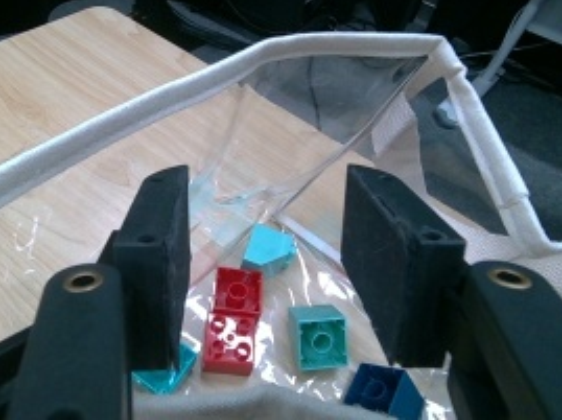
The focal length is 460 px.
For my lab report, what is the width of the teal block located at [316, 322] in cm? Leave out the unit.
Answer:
3.5
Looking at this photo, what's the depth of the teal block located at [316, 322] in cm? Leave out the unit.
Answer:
29.0
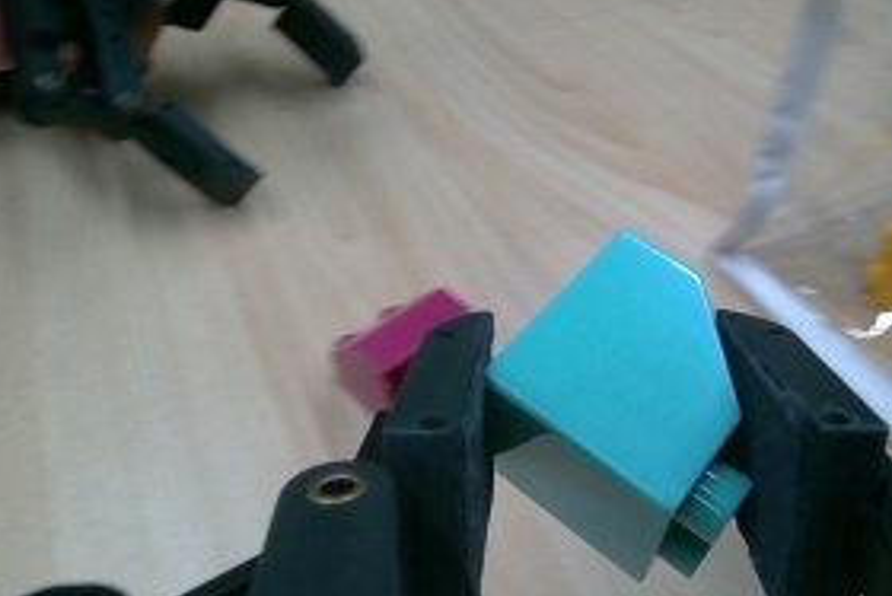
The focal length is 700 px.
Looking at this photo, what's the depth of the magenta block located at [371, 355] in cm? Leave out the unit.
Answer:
17.7
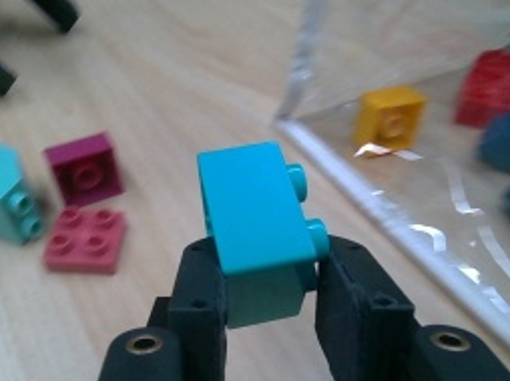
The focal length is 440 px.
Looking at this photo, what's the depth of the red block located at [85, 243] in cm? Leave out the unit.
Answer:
19.5
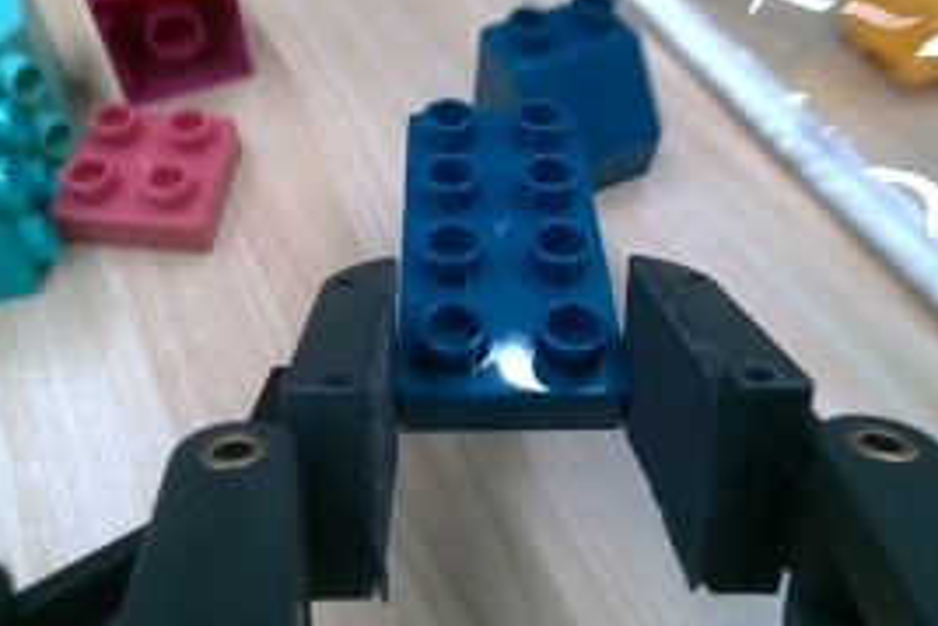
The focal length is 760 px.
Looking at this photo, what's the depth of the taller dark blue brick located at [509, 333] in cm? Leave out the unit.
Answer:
9.8
